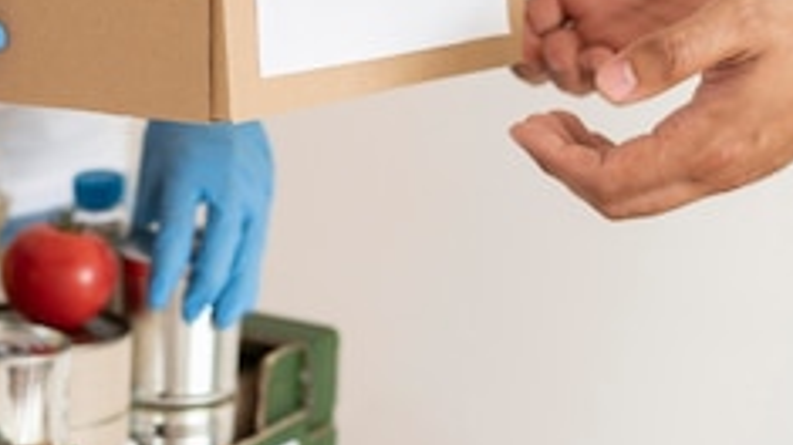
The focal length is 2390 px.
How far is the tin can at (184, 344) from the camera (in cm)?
166.1
